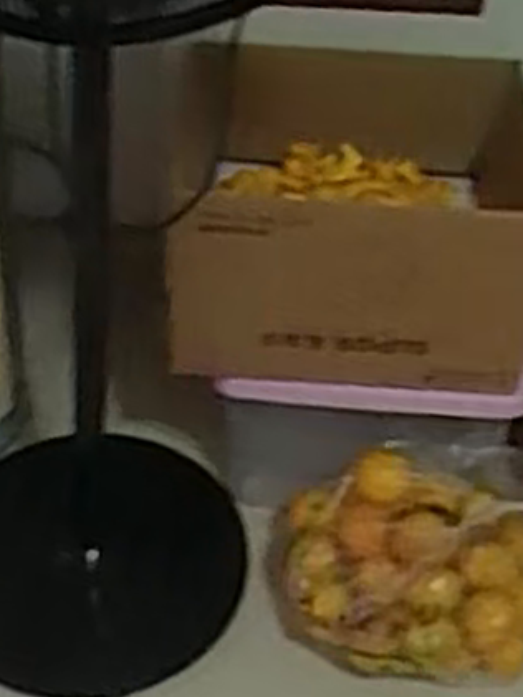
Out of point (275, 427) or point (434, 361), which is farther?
point (275, 427)

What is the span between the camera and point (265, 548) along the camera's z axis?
1647 mm

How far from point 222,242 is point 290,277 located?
0.083m

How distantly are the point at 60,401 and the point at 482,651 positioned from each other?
0.663m

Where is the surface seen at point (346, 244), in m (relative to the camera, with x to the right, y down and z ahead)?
(0.090, -0.111, 1.373)

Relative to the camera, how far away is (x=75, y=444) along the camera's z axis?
5.411ft

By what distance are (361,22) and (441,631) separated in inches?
28.19

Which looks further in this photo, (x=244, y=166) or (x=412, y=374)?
(x=244, y=166)

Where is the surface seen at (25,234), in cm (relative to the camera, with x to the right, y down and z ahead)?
(-31.1, -15.1, 169.7)

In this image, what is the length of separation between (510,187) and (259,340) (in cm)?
41.4

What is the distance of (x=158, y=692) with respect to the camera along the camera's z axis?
152.3cm

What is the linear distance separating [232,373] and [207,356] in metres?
0.042

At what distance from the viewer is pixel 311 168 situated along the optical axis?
63.07 inches

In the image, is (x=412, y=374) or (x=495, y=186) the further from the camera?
(x=495, y=186)

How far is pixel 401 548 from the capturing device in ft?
4.912

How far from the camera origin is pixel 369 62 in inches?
62.14

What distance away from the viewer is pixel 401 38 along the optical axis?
1573mm

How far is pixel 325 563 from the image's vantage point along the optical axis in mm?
1501

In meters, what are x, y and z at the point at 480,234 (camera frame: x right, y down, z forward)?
(0.228, -0.120, 1.352)

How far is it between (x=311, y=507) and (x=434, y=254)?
367mm

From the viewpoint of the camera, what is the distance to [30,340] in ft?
5.799
